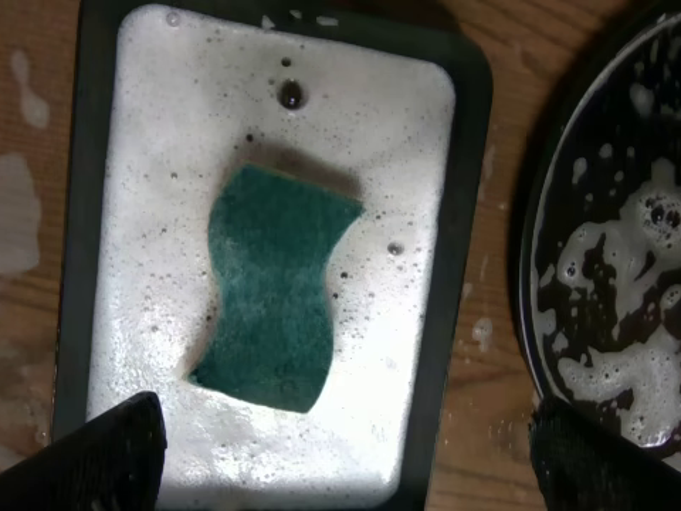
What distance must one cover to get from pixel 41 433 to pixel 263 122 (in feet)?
0.66

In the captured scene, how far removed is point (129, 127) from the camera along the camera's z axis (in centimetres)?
22.7

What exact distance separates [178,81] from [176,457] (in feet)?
0.65

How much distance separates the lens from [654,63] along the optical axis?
276 mm

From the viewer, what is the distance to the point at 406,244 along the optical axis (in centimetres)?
26.2

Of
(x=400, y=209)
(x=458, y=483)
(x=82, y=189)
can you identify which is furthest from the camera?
(x=458, y=483)

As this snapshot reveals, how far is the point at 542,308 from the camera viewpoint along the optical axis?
283 mm

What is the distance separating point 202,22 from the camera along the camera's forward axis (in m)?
0.23

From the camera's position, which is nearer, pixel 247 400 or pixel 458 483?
pixel 247 400

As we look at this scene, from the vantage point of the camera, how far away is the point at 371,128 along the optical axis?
250mm

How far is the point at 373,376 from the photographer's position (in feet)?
0.88

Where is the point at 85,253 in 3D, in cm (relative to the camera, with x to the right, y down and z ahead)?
(-12.7, -0.1, 23.1)

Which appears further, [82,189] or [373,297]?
[373,297]

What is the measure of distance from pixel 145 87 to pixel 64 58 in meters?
0.04

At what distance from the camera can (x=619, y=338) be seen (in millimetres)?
297

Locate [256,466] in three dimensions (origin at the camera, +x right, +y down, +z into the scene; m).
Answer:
(-0.048, 0.120, 0.262)

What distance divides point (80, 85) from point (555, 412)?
241 millimetres

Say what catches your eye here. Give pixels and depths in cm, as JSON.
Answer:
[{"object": "green sponge", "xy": [278, 284], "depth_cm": 22.9}]
